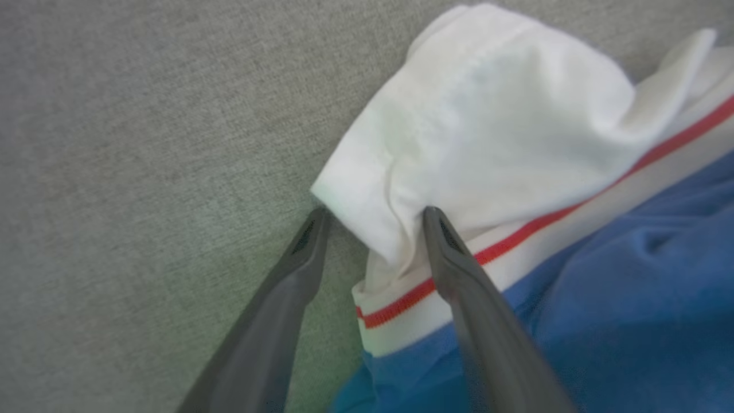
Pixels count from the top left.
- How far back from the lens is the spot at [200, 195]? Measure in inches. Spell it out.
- four inches
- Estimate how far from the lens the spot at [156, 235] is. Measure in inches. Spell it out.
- four inches
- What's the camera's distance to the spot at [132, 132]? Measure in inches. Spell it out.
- three inches
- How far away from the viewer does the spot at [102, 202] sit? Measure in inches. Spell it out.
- three inches
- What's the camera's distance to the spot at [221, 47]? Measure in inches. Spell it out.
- three inches
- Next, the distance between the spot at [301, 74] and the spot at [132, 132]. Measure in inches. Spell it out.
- two inches
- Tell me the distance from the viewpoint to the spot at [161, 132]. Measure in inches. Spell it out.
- three inches
